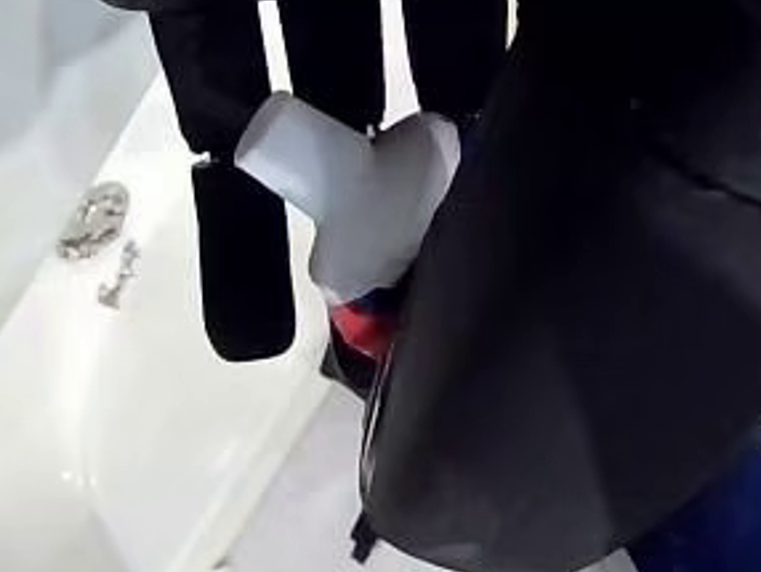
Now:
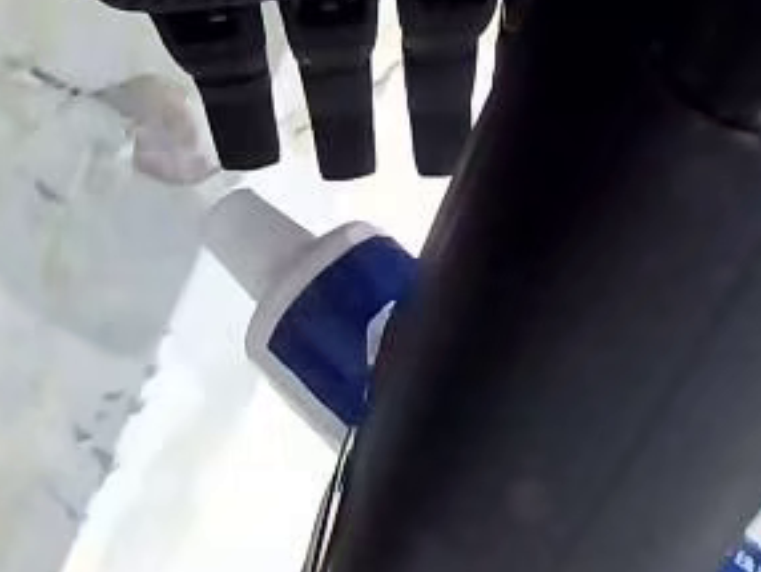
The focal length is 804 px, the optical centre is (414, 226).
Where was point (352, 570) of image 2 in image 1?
on the gripper
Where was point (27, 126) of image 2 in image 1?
out of view
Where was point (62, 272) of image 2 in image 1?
out of view
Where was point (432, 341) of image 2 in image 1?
on the gripper
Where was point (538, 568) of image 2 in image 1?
on the gripper
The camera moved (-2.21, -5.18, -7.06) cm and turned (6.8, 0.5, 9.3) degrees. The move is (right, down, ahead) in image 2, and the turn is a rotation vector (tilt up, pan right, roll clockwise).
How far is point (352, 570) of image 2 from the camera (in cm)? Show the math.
Same point in image 1: it moves with the camera, so can't triangulate
Estimated depth ≈ 7.6 cm
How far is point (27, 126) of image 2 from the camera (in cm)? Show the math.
Same point in image 1: out of view, so can't triangulate
Estimated depth ≈ 26.7 cm
